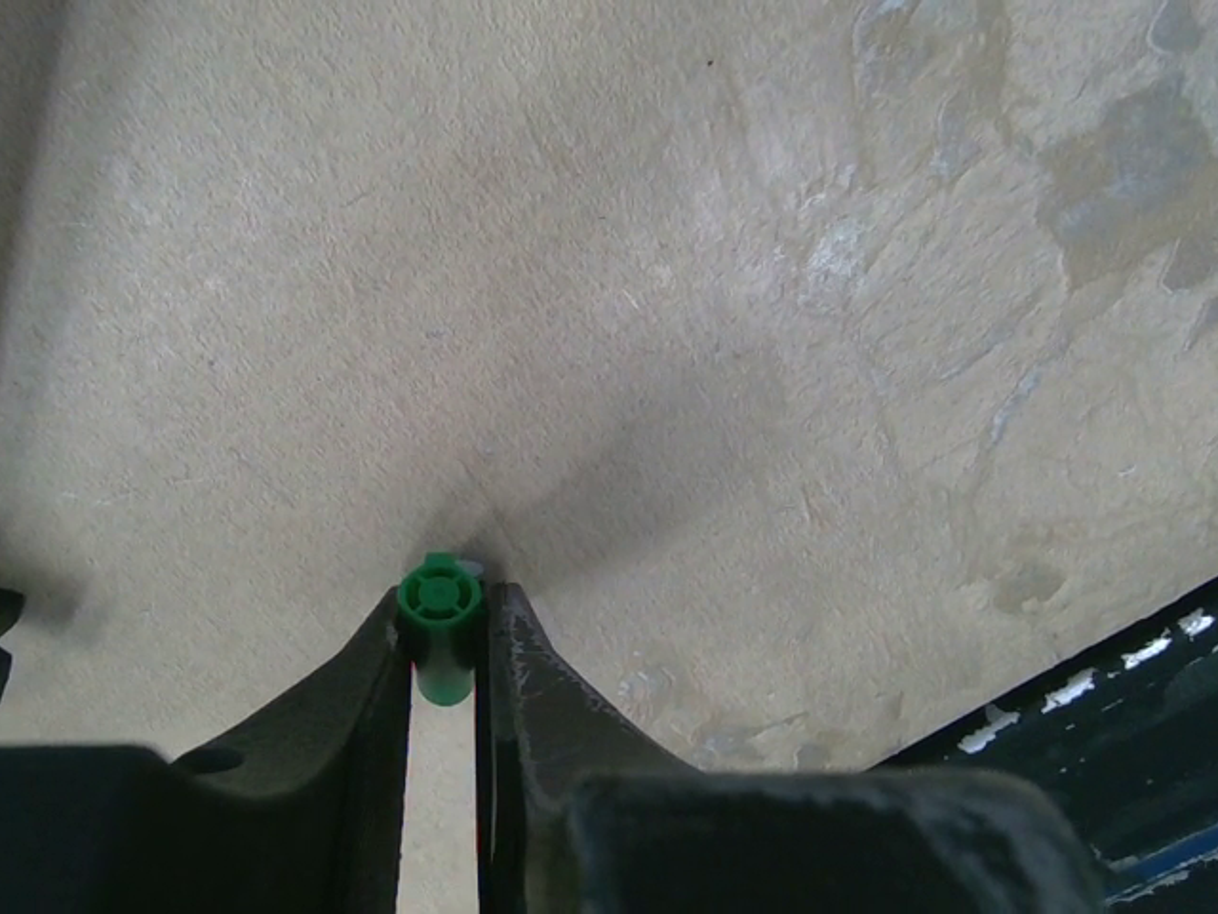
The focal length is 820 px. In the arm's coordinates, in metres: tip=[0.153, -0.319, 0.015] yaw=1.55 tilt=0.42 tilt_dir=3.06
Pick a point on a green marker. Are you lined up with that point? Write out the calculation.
Green marker: at (440, 591)
Where the gripper would land: (462, 603)
Offset right in the picture ≈ -0.003 m
Offset up in the picture ≈ 0.010 m
Picture right, in the arm's axes = (cos(yaw), sin(yaw)) = (cos(1.55), sin(1.55)) = (0.021, 1.000)
Picture up, in the arm's axes = (-sin(yaw), cos(yaw)) = (-1.000, 0.021)
Move = offset right * picture right + offset up * picture up = -0.003 * (0.021, 1.000) + 0.010 * (-1.000, 0.021) = (-0.010, -0.003) m
Target = tip + move = (0.153, -0.319) + (-0.010, -0.003) = (0.143, -0.322) m
Length of the move = sqrt((-0.010)^2 + (-0.003)^2) = 0.010 m
Lined up (within 0.02 m)? 0.010 < 0.02, so yes
